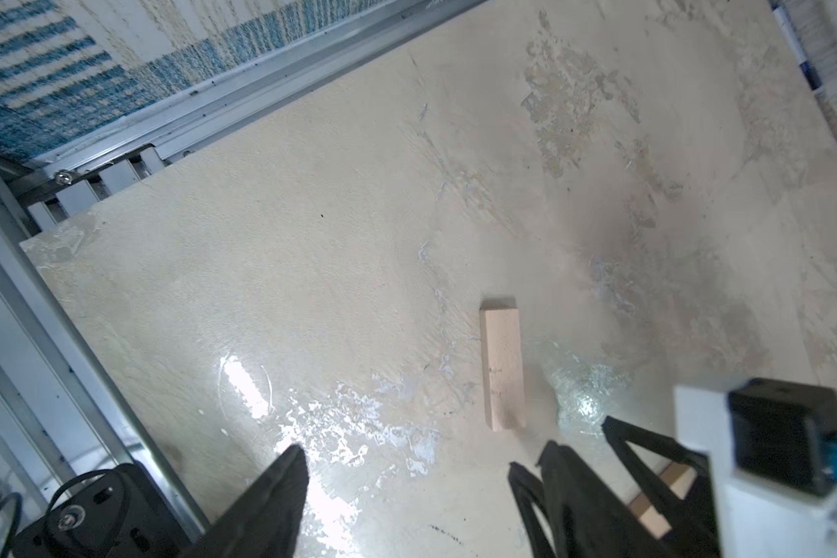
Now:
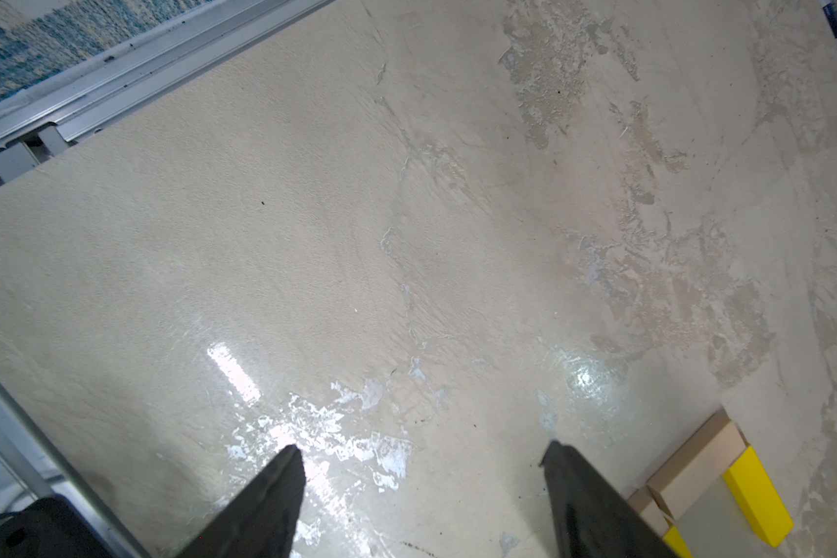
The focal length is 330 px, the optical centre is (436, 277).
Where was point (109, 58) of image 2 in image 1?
[194, 93]
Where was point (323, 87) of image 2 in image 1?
[375, 121]
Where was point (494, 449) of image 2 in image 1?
[514, 442]
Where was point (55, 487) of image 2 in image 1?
[134, 454]
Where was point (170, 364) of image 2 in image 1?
[237, 350]
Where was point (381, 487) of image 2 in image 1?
[412, 472]
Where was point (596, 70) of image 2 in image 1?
[604, 113]
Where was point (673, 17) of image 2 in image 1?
[669, 70]
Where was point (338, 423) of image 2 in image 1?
[377, 410]
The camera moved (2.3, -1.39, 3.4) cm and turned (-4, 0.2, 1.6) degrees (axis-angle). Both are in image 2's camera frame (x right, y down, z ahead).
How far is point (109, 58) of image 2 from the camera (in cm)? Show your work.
In image 1: (194, 93)
Lens distortion: small, but non-square pixels can throw off triangulation
Estimated depth: about 22.9 cm
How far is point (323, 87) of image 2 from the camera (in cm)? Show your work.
In image 1: (375, 121)
Lens distortion: small, but non-square pixels can throw off triangulation
Estimated depth: about 22.5 cm
